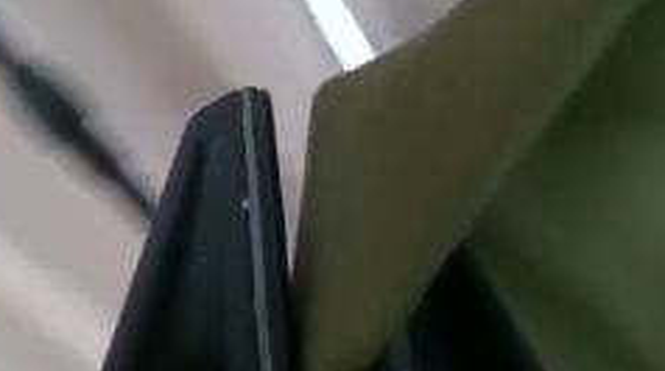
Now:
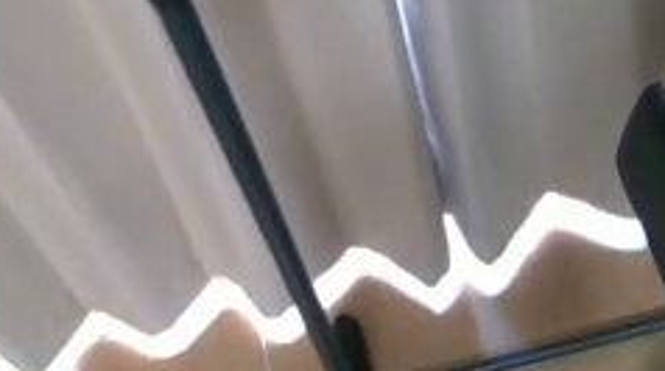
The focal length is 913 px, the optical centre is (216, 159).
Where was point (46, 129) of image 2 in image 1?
[45, 256]
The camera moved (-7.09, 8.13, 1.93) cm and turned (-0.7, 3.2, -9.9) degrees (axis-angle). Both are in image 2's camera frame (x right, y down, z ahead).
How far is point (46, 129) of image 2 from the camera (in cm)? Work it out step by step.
Same point in image 1: (45, 256)
Lens distortion: small
Without the rotation = (45, 256) rotated by (0.7, -3.2, 9.9) degrees = (-21, 210)
Disparity in y = 210 - 129 = 81 px
Pixels from centre = 210 - 159 = 51 px
Depth = (focal length * move down - pixels from centre * move ahead) / disparity = (913 * 8.13 - 51 * 1.93) / 81 = (7422.69 - 98.43) / 81 = 7324.26 / 81 = 90.4 cm
